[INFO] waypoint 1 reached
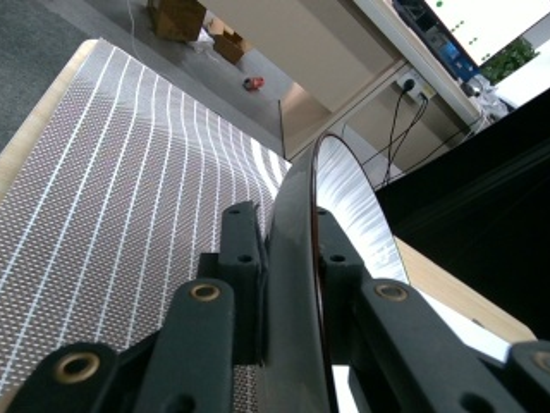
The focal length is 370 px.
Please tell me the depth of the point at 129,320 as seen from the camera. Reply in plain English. Measured from the camera, the point at 129,320 is 15 cm away.
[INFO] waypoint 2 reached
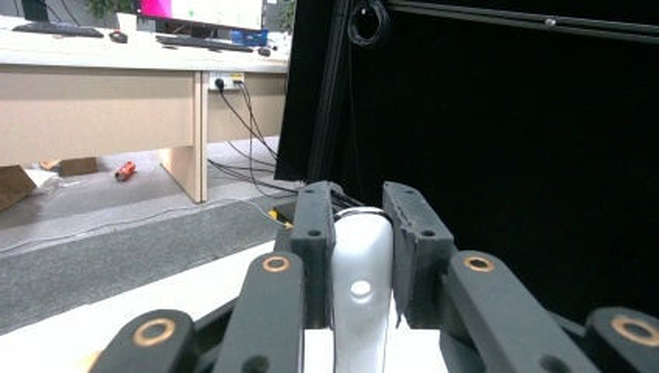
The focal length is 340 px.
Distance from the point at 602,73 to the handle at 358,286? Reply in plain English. The straight-line distance between the handle at 358,286 and the point at 602,73 is 114 cm.
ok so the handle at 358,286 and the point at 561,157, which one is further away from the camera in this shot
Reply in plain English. Between the handle at 358,286 and the point at 561,157, the greater distance from the camera belongs to the point at 561,157.
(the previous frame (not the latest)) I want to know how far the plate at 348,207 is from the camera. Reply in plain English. Relative to the camera, the plate at 348,207 sits at a depth of 18 cm.
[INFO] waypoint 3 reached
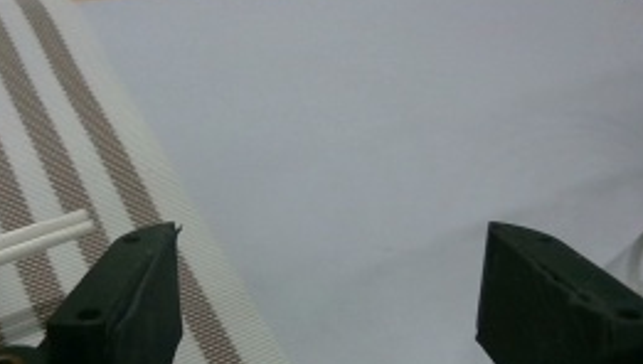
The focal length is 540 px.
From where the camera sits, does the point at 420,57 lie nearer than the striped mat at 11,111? No
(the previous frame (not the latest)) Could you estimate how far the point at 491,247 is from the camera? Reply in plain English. The point at 491,247 lies at roughly 120 cm from the camera.
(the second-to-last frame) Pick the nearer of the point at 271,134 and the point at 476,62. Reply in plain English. For the point at 271,134 versus the point at 476,62, closer to the camera is the point at 476,62.
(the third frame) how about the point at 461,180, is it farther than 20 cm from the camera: Yes
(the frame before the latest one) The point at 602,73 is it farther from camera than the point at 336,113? No
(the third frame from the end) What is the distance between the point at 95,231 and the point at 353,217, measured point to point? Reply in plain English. distance from the point at 95,231 to the point at 353,217 is roughly 12 cm
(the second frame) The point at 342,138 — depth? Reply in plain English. The camera depth at the point at 342,138 is 160 cm.
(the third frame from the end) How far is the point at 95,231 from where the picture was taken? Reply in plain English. Relative to the camera, the point at 95,231 sits at a depth of 16 cm.
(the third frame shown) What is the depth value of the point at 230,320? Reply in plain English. Seen from the camera, the point at 230,320 lies at a depth of 20 cm.
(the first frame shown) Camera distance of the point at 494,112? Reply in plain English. The z-distance from the camera to the point at 494,112 is 177 cm.
